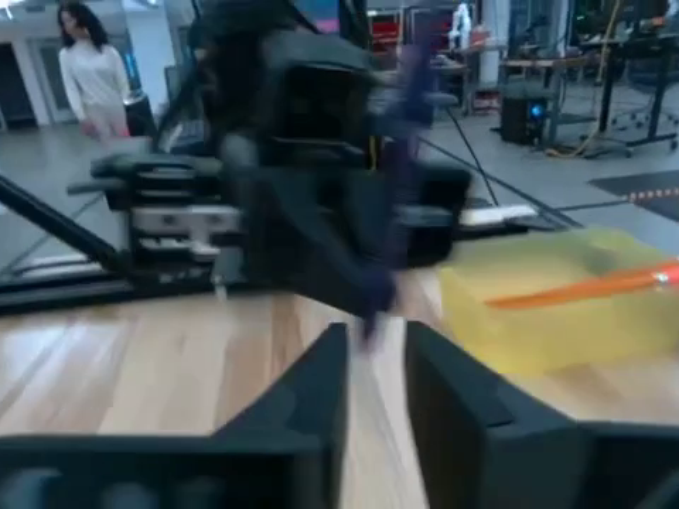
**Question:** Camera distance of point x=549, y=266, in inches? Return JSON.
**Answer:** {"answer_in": 18.8}

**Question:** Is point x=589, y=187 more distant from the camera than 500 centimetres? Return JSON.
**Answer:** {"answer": false}

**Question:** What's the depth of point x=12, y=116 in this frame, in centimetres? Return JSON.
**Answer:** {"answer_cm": 463.9}

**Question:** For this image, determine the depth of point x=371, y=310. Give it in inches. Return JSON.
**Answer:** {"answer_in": 6.8}

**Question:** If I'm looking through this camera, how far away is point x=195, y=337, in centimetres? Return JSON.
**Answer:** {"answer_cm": 45.5}

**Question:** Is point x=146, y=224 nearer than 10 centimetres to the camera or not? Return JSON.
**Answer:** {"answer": false}

